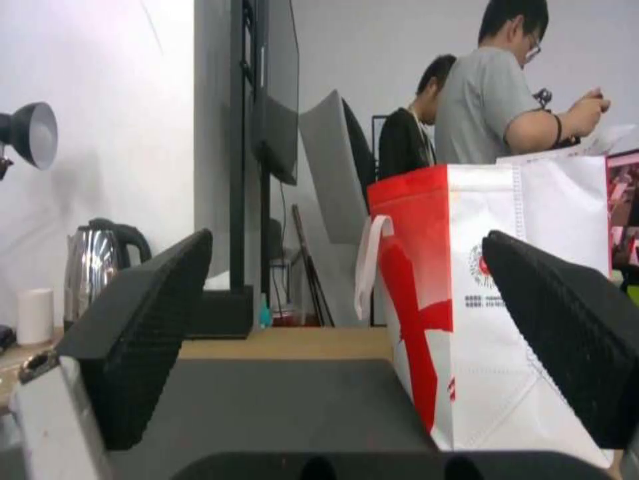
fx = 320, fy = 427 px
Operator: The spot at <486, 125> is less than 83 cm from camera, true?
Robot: No.
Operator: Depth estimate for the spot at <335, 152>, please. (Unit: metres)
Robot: 1.857 m.
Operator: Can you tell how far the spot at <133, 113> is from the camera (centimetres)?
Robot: 95.4 cm.
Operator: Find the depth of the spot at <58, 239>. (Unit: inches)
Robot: 37.8 in.
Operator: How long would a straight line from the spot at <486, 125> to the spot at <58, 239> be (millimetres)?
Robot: 1385 mm.
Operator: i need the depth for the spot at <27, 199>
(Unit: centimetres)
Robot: 95.5 cm.
